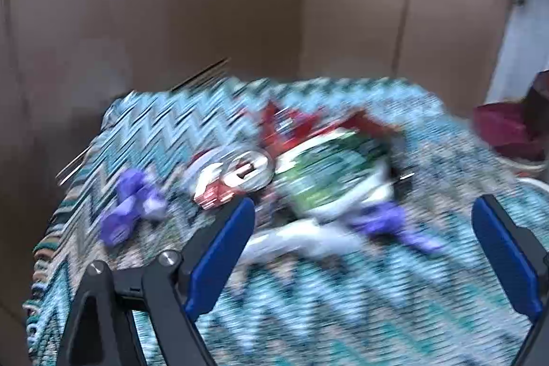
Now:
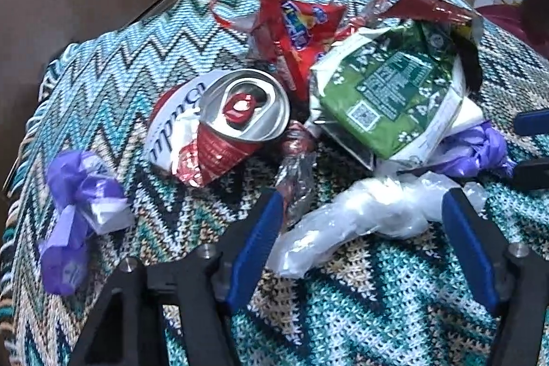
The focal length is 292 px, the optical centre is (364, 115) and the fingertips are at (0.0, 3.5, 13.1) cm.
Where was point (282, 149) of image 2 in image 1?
[263, 196]
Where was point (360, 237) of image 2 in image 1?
[290, 252]
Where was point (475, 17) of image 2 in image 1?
[396, 134]
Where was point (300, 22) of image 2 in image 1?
[287, 124]
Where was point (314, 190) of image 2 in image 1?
[275, 221]
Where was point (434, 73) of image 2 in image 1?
[360, 167]
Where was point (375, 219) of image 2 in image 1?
[298, 242]
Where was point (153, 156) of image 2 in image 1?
[187, 186]
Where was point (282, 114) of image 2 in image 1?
[267, 176]
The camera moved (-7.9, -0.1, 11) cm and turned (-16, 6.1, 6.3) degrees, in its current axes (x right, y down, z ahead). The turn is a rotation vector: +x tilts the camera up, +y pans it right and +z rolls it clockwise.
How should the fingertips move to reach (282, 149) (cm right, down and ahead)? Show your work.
Same point in image 1: (263, 196)
Lens distortion: too large to triangulate
Depth by eye ≈ 16.1 cm
Right of the camera = (x - centre x) · depth / focal length = (282 - 364) · 16.1 / 292 = -4.5 cm
Down from the camera = (y - centre y) · depth / focal length = (149 - 115) · 16.1 / 292 = 1.9 cm
Offset = (right, down, depth) - fingertips = (-4.5, 1.9, 16.1) - (0.0, 3.5, 13.1) = (-4.5, -1.6, 3.0) cm
Between the fingers? no
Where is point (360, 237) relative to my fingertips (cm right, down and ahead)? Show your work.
Same point in image 1: (290, 252)
Lens distortion: too large to triangulate
Depth by eye ≈ 15.0 cm
Right of the camera ≈ -0.2 cm
Down from the camera ≈ 6.7 cm
Offset = (right, down, depth) - fingertips = (-0.2, 6.7, 15.0) - (0.0, 3.5, 13.1) = (-0.2, 3.2, 1.9) cm
Between the fingers? no
